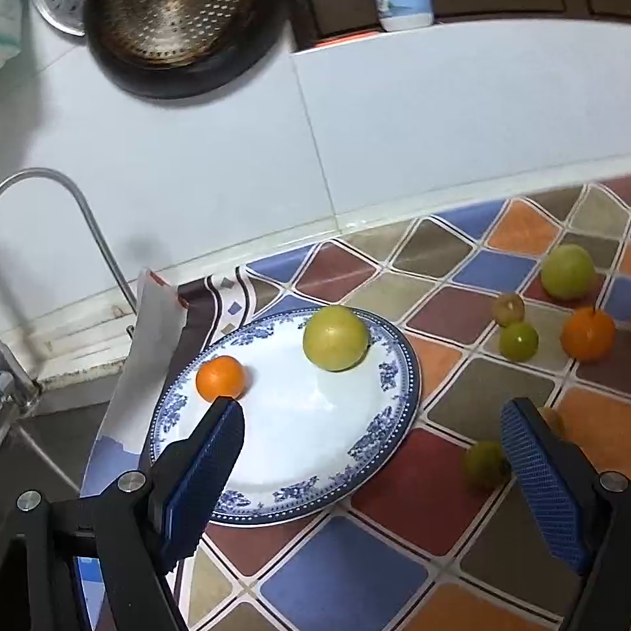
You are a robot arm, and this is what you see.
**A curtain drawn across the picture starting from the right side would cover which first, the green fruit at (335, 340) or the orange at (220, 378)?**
The green fruit.

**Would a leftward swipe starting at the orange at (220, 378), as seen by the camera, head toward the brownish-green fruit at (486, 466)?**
No.

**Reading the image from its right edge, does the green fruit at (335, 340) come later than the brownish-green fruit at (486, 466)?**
Yes.

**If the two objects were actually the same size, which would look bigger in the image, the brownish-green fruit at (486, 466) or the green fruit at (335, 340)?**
The brownish-green fruit.

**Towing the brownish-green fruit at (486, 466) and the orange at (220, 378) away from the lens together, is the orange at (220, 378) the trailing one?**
No.

